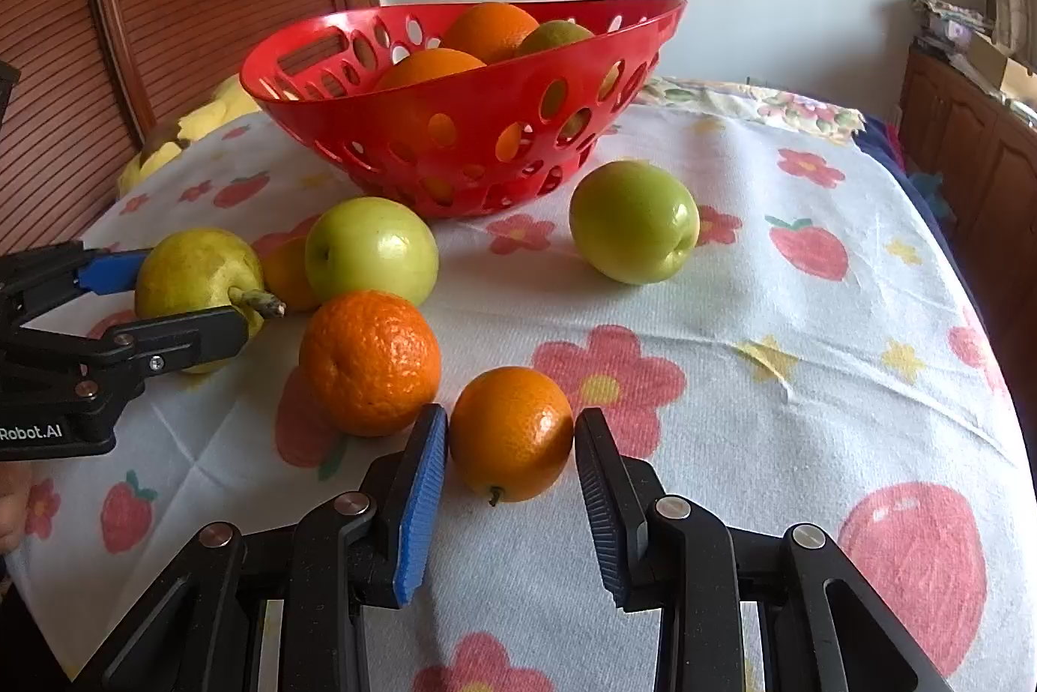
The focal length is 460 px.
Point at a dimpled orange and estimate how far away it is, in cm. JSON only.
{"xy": [511, 434], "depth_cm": 11.0}
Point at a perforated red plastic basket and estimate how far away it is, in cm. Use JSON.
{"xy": [461, 139], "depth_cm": 16.8}
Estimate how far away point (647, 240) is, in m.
0.16
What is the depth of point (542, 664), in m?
0.09
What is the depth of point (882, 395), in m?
0.13
